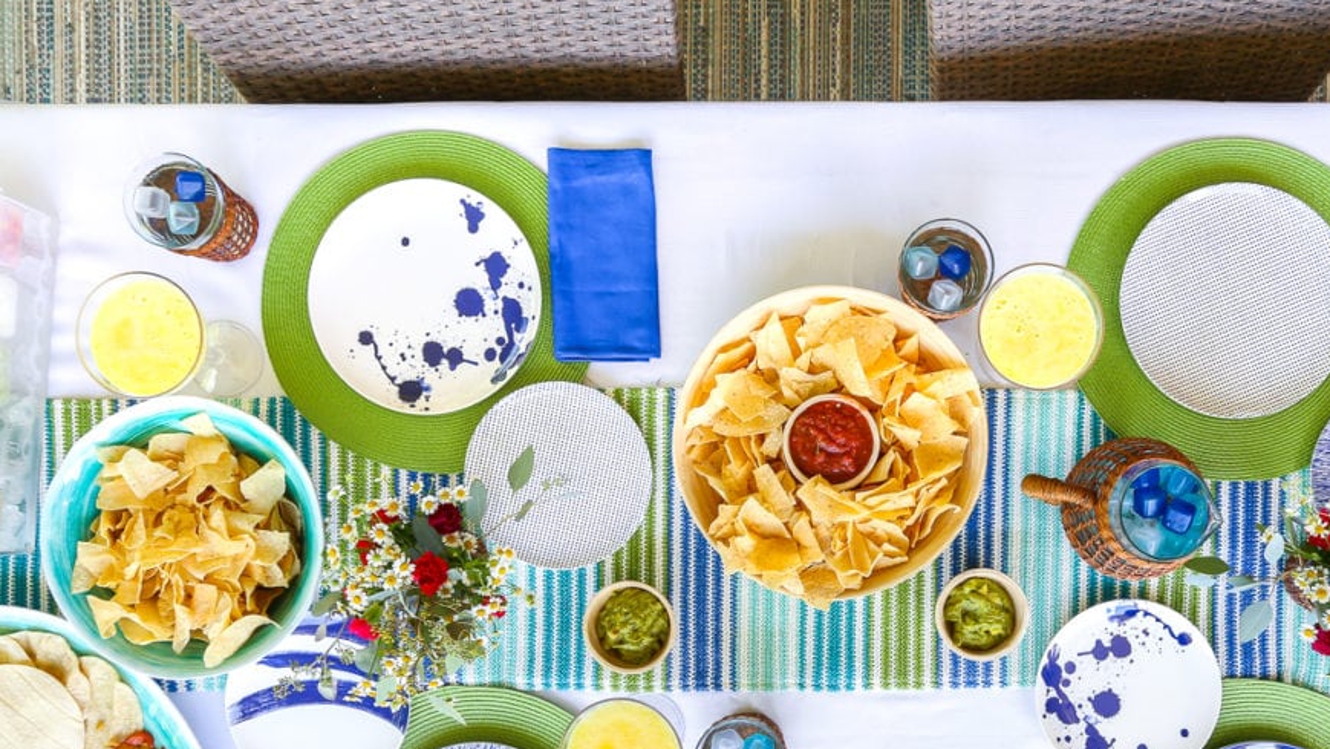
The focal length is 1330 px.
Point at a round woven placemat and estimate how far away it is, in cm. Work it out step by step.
Pixel: (294, 291)
Edge pixels: (349, 446), (444, 135)
Span in pixels = sqrt((444 - 349)**2 + (446 - 135)**2) = 325 px
Real span ~ 37.2 cm
Depth = focal length * real span / span in pixels = 1330 * 37.2 / 325 = 152.2 cm
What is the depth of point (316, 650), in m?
1.512
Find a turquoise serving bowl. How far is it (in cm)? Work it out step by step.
Pixel: (83, 510)
Edge pixels: (49, 487), (319, 579)
Span in pixels = sqrt((319 - 49)**2 + (579 - 487)**2) = 285 px
Real span ~ 28.8 cm
Depth = focal length * real span / span in pixels = 1330 * 28.8 / 285 = 134.4 cm
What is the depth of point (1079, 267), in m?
1.537
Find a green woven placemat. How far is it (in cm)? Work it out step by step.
Pixel: (1124, 371)
Edge pixels: (1222, 140), (1228, 475)
Span in pixels = sqrt((1228 - 1222)**2 + (475 - 140)**2) = 335 px
Real span ~ 38.5 cm
Depth = focal length * real span / span in pixels = 1330 * 38.5 / 335 = 152.9 cm
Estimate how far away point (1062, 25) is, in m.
1.603
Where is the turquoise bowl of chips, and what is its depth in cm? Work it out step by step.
Pixel: (184, 538)
Edge pixels: (49, 484), (316, 595)
Span in pixels = sqrt((316 - 49)**2 + (595 - 484)**2) = 289 px
Real span ~ 29.1 cm
Depth = focal length * real span / span in pixels = 1330 * 29.1 / 289 = 133.9 cm
